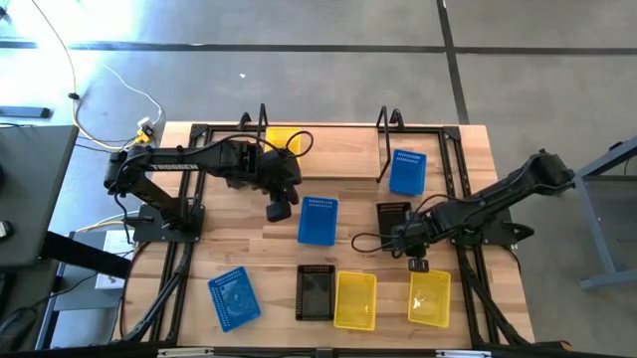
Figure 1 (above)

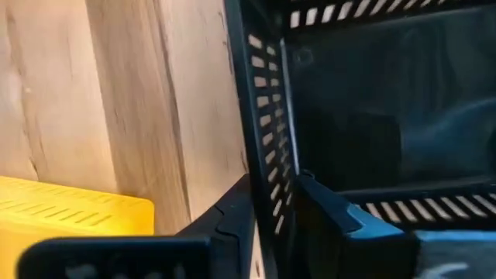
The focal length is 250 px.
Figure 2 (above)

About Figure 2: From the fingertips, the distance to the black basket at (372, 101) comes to 6.6 cm.
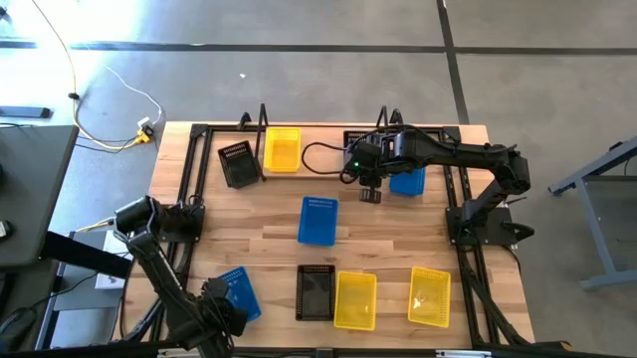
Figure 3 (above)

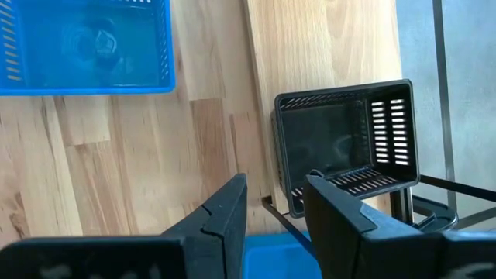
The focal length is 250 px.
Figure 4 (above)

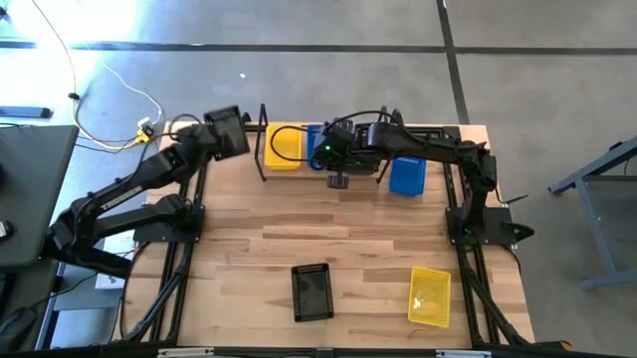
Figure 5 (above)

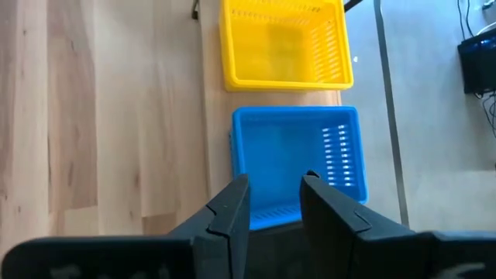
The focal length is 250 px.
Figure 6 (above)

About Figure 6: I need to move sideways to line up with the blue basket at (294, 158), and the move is 4.8 cm right.
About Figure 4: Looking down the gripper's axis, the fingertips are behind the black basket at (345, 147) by 21.4 cm.
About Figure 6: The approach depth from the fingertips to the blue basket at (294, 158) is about 22.7 cm.
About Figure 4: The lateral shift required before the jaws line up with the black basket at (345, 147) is 11.2 cm right.
